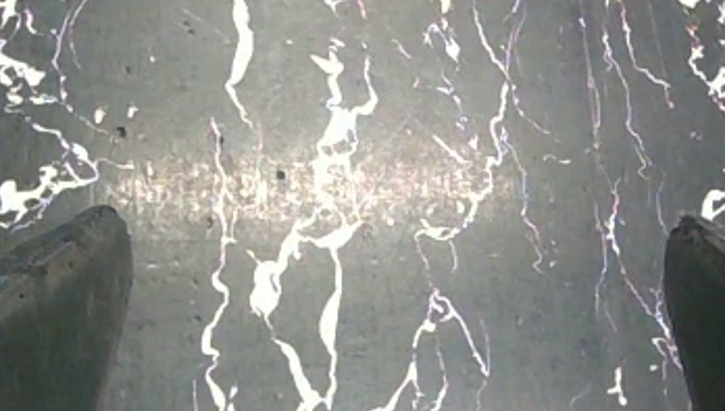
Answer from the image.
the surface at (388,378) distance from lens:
36.7 cm
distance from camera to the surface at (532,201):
39.4 cm
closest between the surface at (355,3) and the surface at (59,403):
the surface at (59,403)
